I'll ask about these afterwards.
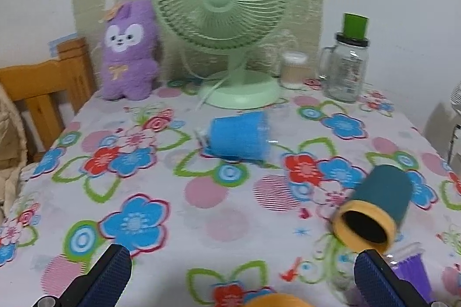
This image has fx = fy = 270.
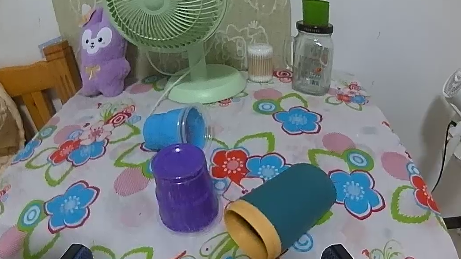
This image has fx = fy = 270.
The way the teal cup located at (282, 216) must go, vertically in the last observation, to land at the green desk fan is up.
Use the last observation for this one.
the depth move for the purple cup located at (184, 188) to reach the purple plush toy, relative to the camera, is farther
